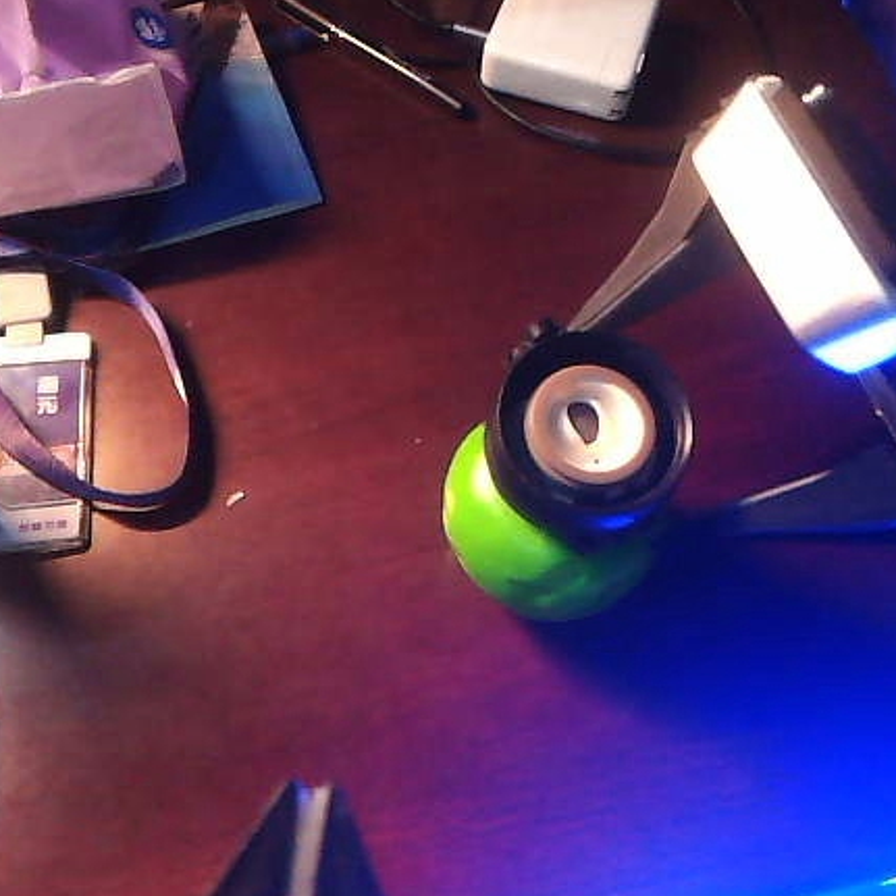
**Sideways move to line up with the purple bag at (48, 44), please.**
14.3 cm left, approximately.

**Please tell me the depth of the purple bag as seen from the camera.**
Close to 39.9 cm.

